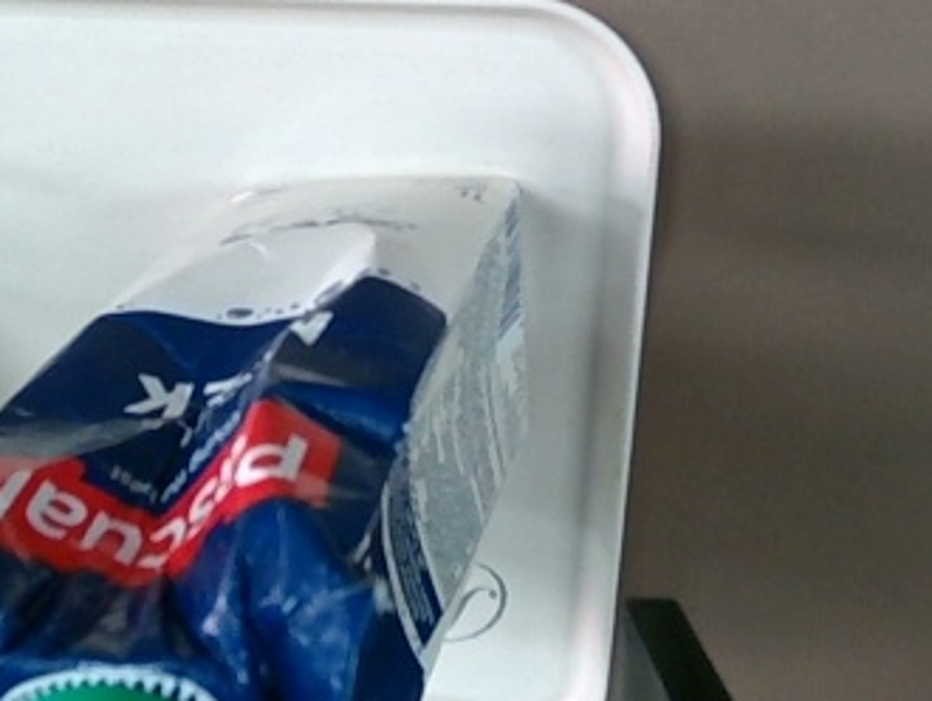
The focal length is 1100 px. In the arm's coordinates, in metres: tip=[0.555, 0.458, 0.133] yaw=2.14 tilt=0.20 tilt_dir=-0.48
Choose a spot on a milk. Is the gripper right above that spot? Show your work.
Milk: at (235, 493)
Spot straight below the gripper: (426, 343)
Gap right in the image ~ 0.002 m
Gap up in the image ~ 0.042 m (measured parallel to the ground, though from here the point appears below the landing spot)
Image right, in the arm's axes = (cos(yaw), sin(yaw)) = (cos(2.14), sin(2.14)) = (-0.539, 0.842)
Image up, in the arm's axes = (-sin(yaw), cos(yaw)) = (-0.842, -0.539)
Move = gap right * image right + gap up * image up = 0.002 * (-0.539, 0.842) + 0.042 * (-0.842, -0.539) = (-0.036, -0.021) m
New position = tip + move = (0.555, 0.458) + (-0.036, -0.021) = (0.519, 0.437) m
Distance to move = sqrt((-0.036)**2 + (-0.021)**2) = 0.042 m
Lined up (within 0.02 m)? 0.042 >= 0.02, so no
